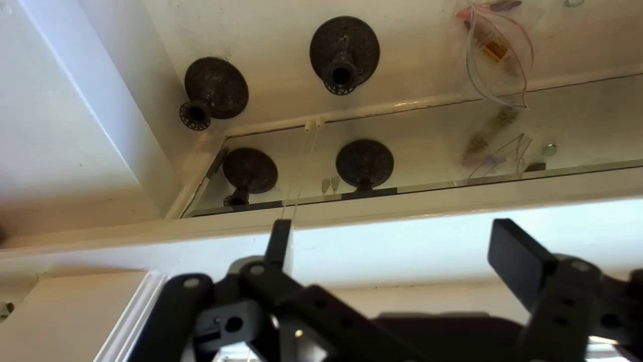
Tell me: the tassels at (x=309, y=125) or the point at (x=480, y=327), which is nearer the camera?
The point at (x=480, y=327)
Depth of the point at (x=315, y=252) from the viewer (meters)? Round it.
0.32 m
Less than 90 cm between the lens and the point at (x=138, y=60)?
Yes
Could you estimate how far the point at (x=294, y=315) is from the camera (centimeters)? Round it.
9 cm
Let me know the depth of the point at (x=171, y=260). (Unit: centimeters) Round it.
35 cm
